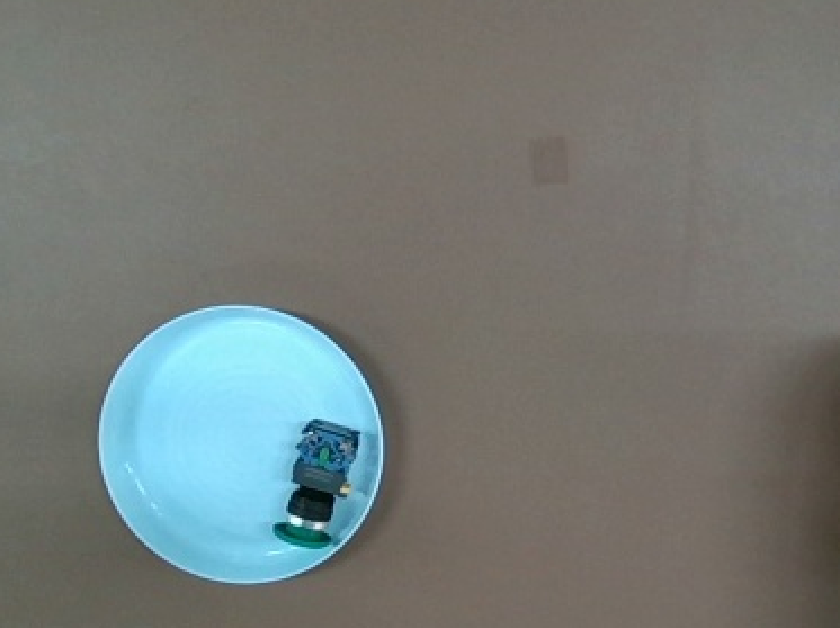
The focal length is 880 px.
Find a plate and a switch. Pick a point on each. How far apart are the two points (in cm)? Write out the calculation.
Plate: pixel (190, 469), depth ≈ 57.8 cm
Switch: pixel (318, 482), depth ≈ 55.5 cm
Difference in the image plane ≈ 9.1 cm
Depth difference = 57.8 - 55.5 = 2.3 cm
Distance = sqrt(difference in the image plane^2 + depth difference^2) = sqrt(9.1^2 + 2.3^2) = 9.4 cm
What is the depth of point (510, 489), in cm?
58.6
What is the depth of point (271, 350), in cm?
57.1
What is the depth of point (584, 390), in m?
0.579
